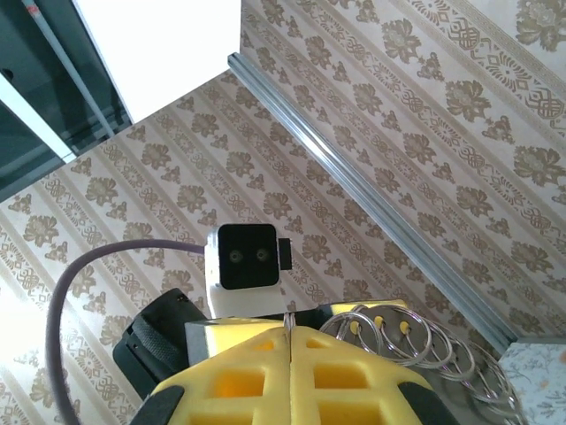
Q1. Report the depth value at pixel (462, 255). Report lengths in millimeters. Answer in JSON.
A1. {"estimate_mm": 735}

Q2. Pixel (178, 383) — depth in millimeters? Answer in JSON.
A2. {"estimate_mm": 64}

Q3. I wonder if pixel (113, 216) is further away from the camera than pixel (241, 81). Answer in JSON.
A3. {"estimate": false}

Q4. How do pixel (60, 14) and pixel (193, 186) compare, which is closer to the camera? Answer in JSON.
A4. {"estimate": "pixel (193, 186)"}

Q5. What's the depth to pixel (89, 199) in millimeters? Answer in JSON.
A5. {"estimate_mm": 753}

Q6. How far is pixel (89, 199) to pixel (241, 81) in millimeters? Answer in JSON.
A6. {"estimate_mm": 475}

